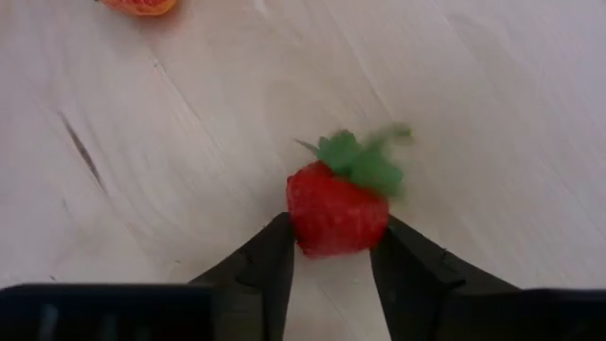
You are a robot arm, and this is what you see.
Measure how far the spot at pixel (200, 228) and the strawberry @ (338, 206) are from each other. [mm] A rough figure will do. The spot at pixel (200, 228) and the strawberry @ (338, 206) sit about 55 millimeters from each other.
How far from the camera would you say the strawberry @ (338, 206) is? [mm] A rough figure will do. The camera is separated from the strawberry @ (338, 206) by 88 millimeters.
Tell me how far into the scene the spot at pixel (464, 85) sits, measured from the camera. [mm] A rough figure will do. The camera's distance to the spot at pixel (464, 85) comes out to 109 millimeters.
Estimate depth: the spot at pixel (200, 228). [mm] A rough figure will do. The estimated depth of the spot at pixel (200, 228) from the camera is 112 millimeters.
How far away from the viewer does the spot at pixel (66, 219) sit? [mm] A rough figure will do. The camera's distance to the spot at pixel (66, 219) comes out to 114 millimeters.
